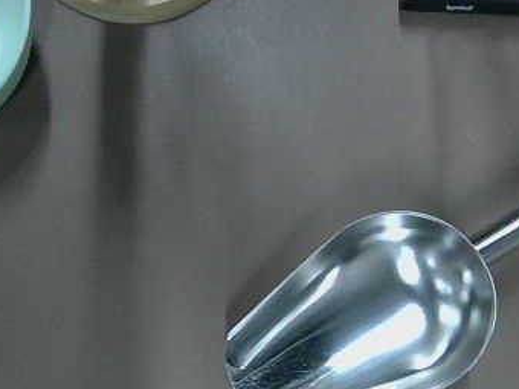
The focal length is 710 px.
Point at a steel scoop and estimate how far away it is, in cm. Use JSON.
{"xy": [383, 316], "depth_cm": 37.6}
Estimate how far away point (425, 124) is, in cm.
41.2
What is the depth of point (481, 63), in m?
0.415
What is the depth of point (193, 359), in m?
0.401
